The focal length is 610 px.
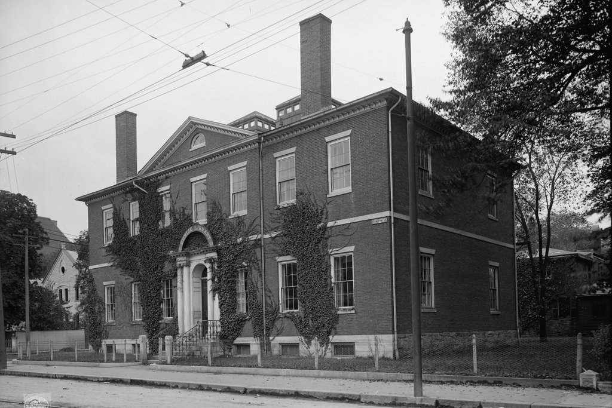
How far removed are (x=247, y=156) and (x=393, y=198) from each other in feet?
25.7

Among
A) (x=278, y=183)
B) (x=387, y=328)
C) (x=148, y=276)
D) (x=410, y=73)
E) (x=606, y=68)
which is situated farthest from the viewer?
(x=148, y=276)

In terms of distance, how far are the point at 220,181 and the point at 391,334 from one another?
11.2 m

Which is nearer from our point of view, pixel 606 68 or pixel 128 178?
pixel 606 68

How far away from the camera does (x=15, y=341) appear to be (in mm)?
51969

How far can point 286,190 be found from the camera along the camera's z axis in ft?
80.9

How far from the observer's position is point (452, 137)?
1798 cm

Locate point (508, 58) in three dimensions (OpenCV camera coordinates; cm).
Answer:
(573, -411, 1739)

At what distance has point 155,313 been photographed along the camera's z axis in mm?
30188

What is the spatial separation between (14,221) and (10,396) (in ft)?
124

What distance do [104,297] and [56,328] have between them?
91.4 feet

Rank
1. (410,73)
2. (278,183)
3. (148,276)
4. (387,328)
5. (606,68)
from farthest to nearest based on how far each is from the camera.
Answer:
1. (148,276)
2. (278,183)
3. (387,328)
4. (606,68)
5. (410,73)

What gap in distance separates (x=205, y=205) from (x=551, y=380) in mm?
18197

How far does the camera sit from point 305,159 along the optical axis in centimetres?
2395

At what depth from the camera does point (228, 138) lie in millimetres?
28000

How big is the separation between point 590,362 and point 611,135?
6.62 meters

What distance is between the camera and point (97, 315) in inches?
1348

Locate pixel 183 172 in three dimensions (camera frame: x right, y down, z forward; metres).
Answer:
(-5.91, -1.53, 29.69)

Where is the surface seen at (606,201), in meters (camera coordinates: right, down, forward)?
(7.51, -0.07, 15.35)

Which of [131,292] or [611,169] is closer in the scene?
[611,169]

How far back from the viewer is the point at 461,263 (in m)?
25.1

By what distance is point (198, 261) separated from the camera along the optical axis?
27.9 metres

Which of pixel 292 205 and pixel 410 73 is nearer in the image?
pixel 410 73
